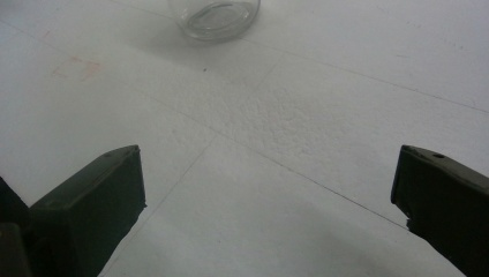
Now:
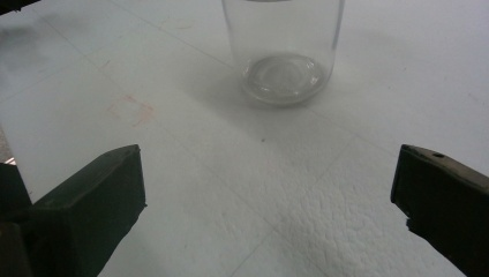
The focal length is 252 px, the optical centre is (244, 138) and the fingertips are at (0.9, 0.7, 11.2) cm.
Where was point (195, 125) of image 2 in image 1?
[141, 69]
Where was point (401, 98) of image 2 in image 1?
[323, 18]
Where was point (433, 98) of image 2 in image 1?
[348, 14]
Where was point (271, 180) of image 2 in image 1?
[214, 98]
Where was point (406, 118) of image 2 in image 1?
[327, 32]
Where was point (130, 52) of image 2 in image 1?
[70, 21]
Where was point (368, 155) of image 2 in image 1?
[296, 64]
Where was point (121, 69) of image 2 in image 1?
[63, 37]
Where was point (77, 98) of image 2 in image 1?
[20, 68]
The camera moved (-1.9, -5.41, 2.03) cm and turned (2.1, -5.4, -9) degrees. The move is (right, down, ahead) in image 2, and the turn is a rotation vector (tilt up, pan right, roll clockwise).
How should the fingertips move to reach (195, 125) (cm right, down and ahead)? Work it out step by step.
Same point in image 1: (141, 69)
Lens distortion: small
Without the rotation = (141, 69) rotated by (-2.1, 5.4, 9) degrees = (179, 68)
Disparity in y = 68 − 125 = -57 px
Pixels from centre = 68 − 138 = -70 px
Depth = (focal length × move down − pixels from centre × move ahead) ÷ disparity = (252 × (-5.41) − (-70) × 2.03) ÷ (-57) = (-1363.32 − (-142.1)) ÷ (-57) = -1221.22 ÷ (-57) = 21.4 cm
Right of the camera = (x − centre x) × depth ÷ focal length = (195 − 244) × 21.4 ÷ 252 = -4.2 cm
Down from the camera = (y − centre y) × depth ÷ focal length = (125 − 138) × 21.4 ÷ 252 = -1.1 cm
From the fingertips = (right, down, depth) − fingertips = (-4.2, -1.1, 21.4) − (0.9, 0.7, 11.2) = (-5.1, -1.8, 10.2) cm
Would closing now pinch that exact spot? no
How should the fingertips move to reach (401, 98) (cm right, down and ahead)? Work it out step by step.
Same point in image 1: (323, 18)
Lens distortion: small
Without the rotation = (323, 18) rotated by (-2.1, 5.4, 9) degrees = (366, 41)
Disparity in y = 41 − 98 = -57 px
Pixels from centre = 41 − 138 = -97 px
Depth = (focal length × move down − pixels from centre × move ahead) ÷ disparity = (252 × (-5.41) − (-97) × 2.03) ÷ (-57) = (-1363.32 − (-196.91)) ÷ (-57) = -1166.41 ÷ (-57) = 20.5 cm
Right of the camera ≈ 13.0 cm
Down from the camera ≈ -3.2 cm
From the fingertips = (right, down, depth) − fingertips = (13.0, -3.2, 20.5) − (0.9, 0.7, 11.2) = (12.1, -3.9, 9.3) cm
Would closing now pinch that exact spot? no
